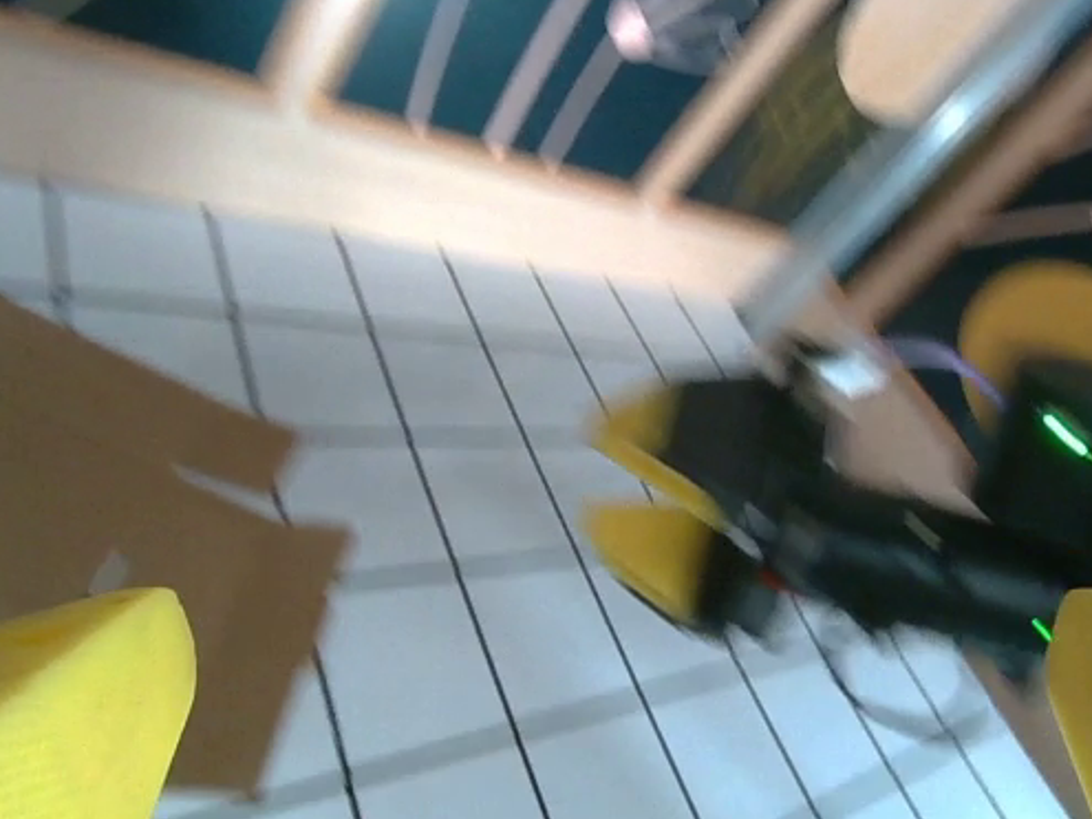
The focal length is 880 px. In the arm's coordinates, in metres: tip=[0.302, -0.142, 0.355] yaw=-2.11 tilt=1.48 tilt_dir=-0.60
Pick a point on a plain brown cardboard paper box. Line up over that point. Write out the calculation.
Plain brown cardboard paper box: at (43, 440)
Where the gripper would land: below the picture
Offset right in the picture ≈ -0.118 m
Offset up in the picture ≈ 0.271 m
Picture right, in the arm's axes = (cos(yaw), sin(yaw)) = (cos(-2.11), sin(-2.11)) = (-0.513, -0.858)
Picture up, in the arm's axes = (-sin(yaw), cos(yaw)) = (0.858, -0.513)
Move = offset right × picture right + offset up × picture up = -0.118 × (-0.513, -0.858) + 0.271 × (0.858, -0.513) = (0.293, -0.038) m
New position = tip + move = (0.302, -0.142) + (0.293, -0.038) = (0.595, -0.180) m
Distance to move = √(0.293² + (-0.038)²) = 0.295 m
Lined up to begin with (within 0.02 m)? 0.295 ≥ 0.02, so no
